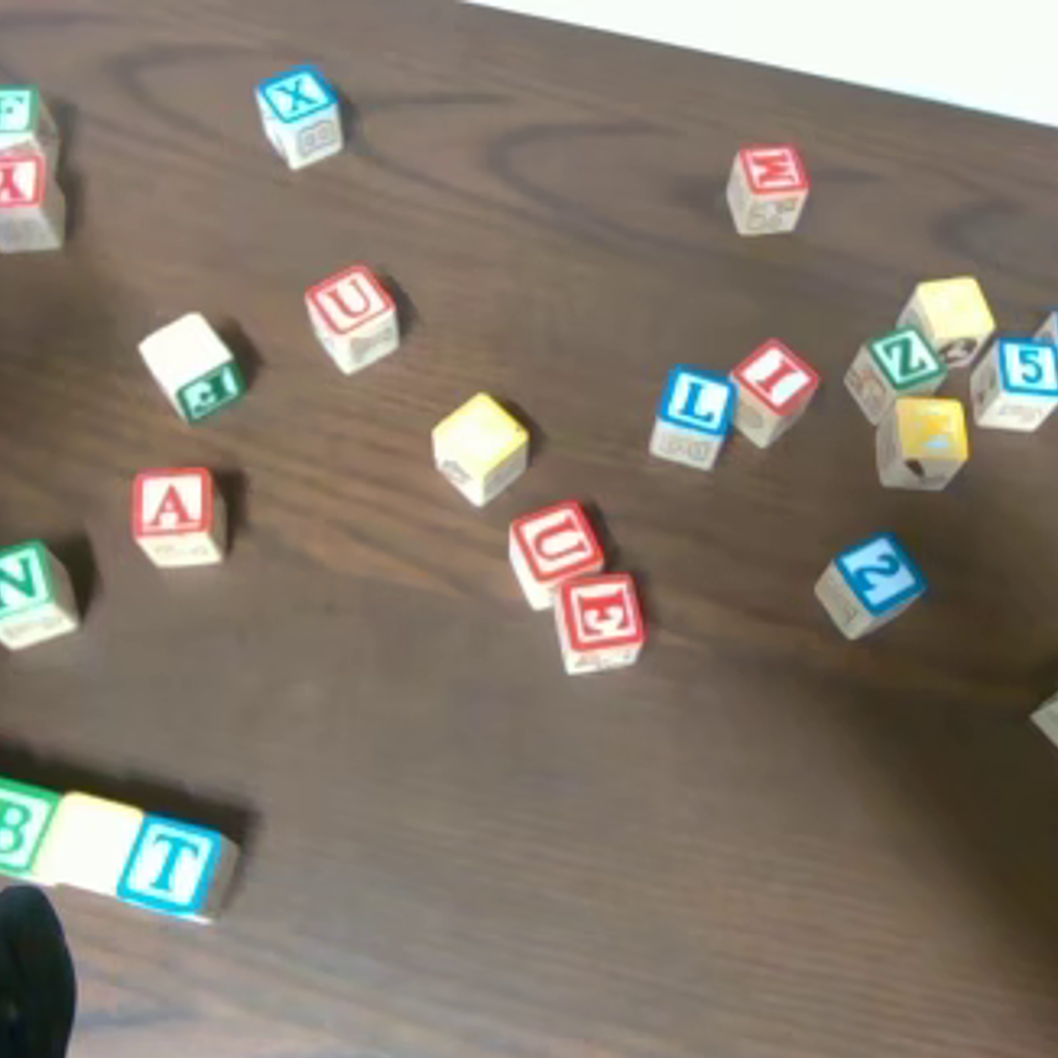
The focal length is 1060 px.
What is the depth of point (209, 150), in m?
0.536
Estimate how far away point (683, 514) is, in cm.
47.5
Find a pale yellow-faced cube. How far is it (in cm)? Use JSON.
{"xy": [478, 439], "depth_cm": 44.7}
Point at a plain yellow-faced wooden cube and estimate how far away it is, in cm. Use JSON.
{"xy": [89, 838], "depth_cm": 37.4}
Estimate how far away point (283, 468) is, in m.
0.470
